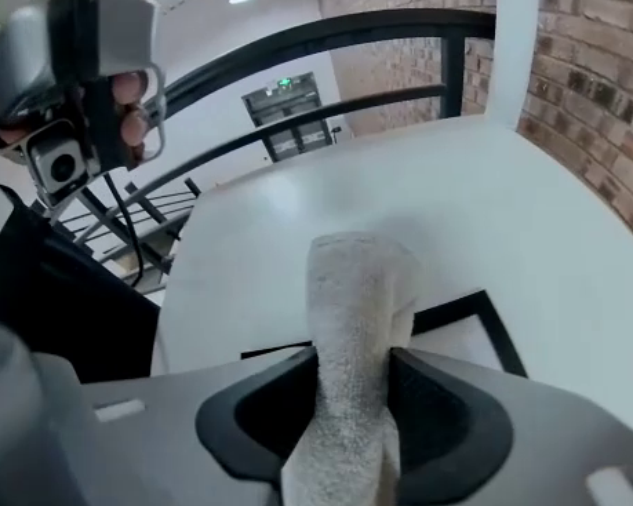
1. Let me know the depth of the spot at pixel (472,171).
Roughly 20.0 centimetres.
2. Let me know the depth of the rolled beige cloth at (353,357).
Roughly 9.7 centimetres.
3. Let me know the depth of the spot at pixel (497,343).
Roughly 10.1 centimetres.
